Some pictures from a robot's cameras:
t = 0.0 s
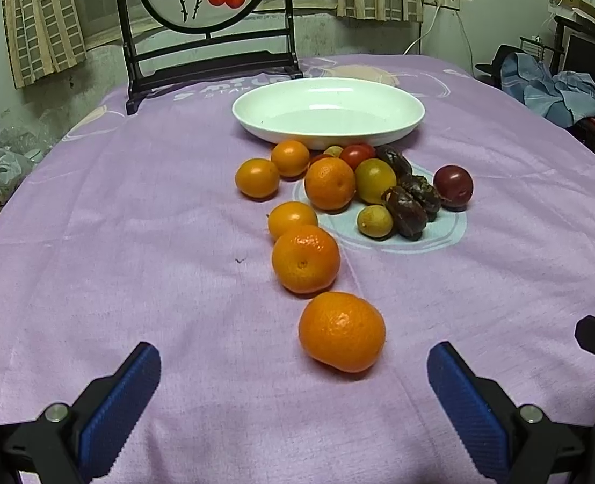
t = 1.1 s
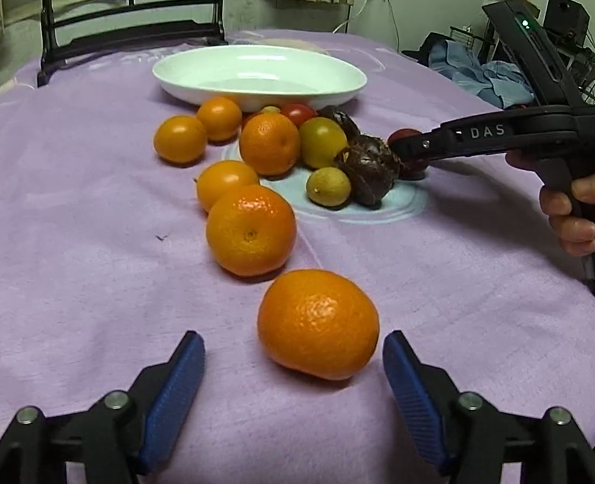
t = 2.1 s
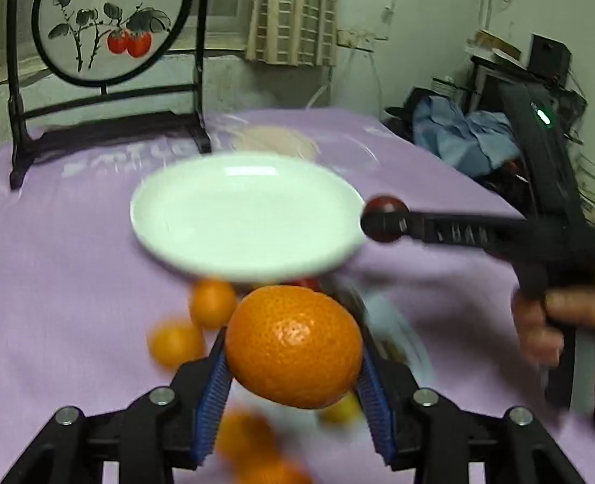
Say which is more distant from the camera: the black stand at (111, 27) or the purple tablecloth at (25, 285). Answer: black stand
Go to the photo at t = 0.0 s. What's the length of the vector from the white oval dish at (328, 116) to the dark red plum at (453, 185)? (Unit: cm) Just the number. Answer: 23
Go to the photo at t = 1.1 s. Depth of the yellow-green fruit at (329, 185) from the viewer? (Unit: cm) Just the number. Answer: 20
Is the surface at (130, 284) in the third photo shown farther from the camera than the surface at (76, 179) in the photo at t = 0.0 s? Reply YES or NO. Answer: NO
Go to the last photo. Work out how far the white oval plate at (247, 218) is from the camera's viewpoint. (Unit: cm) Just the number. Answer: 37
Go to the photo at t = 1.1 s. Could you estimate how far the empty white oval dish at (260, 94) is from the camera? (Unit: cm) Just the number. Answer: 26
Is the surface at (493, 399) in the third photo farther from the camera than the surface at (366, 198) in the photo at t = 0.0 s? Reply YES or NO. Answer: NO
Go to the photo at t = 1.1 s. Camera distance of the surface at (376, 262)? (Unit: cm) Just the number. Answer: 18
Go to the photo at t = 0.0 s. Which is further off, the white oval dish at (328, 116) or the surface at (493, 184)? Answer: white oval dish at (328, 116)
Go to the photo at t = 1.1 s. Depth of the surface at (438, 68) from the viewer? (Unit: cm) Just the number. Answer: 111
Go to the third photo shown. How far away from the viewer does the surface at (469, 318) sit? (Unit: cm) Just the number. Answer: 28
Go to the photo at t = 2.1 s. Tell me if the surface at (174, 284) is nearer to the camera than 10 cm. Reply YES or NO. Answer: NO
